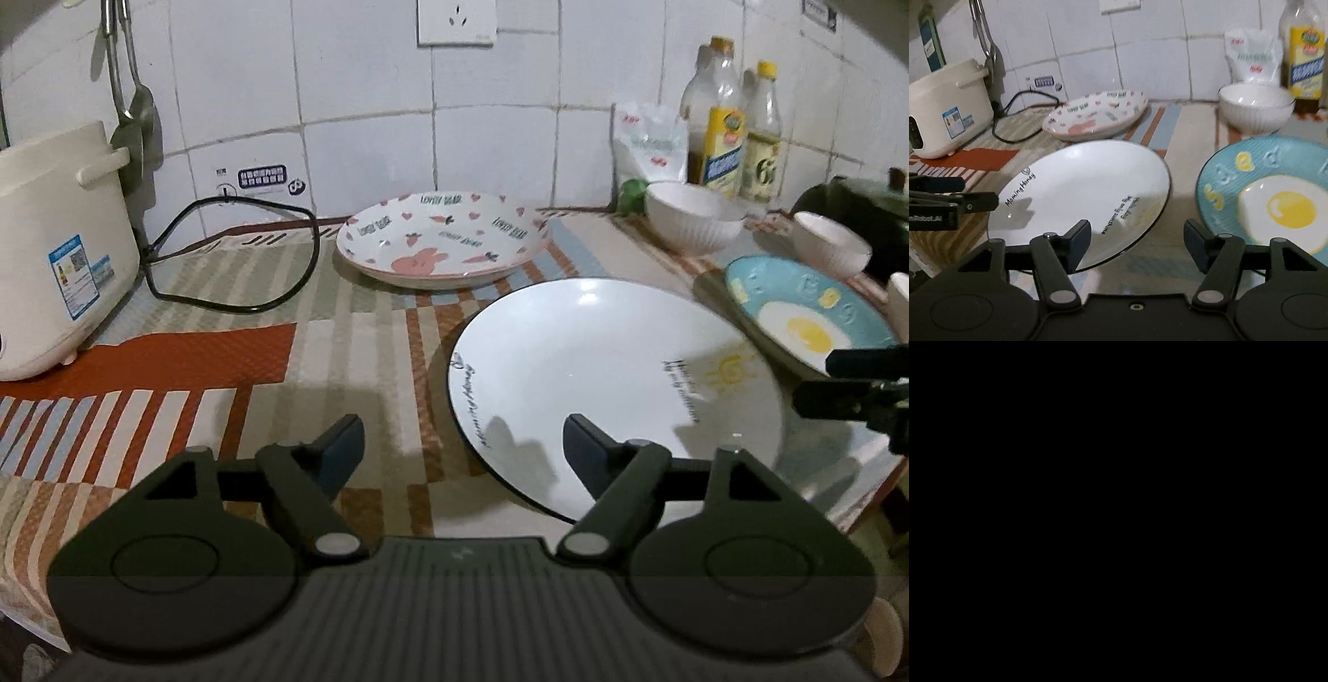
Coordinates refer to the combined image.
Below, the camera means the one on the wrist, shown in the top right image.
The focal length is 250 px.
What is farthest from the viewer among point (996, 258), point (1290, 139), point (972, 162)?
point (972, 162)

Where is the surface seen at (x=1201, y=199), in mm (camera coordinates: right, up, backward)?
(72, -25, -208)

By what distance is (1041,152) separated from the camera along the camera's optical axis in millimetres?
419

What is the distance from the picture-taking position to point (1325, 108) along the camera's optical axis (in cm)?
35.3

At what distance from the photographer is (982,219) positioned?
0.301m

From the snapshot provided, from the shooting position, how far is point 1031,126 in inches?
21.18

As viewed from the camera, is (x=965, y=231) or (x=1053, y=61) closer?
(x=965, y=231)

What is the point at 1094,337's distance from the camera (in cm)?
4.5

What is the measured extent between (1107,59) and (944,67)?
40.0cm

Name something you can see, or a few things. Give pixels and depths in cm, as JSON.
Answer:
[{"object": "egg plate", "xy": [1290, 201], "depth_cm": 20.8}]

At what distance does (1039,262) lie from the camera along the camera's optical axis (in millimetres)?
77

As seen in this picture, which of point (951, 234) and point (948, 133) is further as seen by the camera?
point (948, 133)

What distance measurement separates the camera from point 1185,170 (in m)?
0.298

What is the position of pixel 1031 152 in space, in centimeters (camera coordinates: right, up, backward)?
(-16.0, 3.2, -43.3)

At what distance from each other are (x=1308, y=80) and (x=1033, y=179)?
47.6 centimetres

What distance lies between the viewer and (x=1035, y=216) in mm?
271

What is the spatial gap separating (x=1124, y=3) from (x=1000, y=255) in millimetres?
501

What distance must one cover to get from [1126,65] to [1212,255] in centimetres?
49.0
